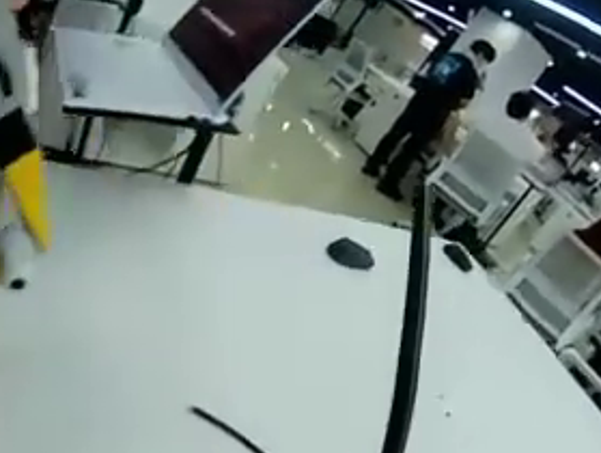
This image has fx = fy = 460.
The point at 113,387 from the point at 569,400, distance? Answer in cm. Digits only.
92.6
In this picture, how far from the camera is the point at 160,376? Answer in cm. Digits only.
44.0
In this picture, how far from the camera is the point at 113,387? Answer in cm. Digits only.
40.0
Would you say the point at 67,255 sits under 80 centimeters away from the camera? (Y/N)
Y
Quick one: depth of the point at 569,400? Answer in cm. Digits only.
83.2
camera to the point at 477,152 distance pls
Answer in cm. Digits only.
284.9
